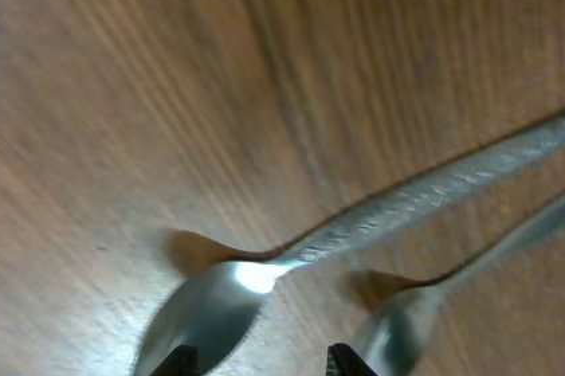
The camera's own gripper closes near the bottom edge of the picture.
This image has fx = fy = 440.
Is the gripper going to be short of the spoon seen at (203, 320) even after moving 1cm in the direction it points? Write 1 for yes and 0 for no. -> 1
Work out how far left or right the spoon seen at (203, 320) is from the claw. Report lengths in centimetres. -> 1.6cm left
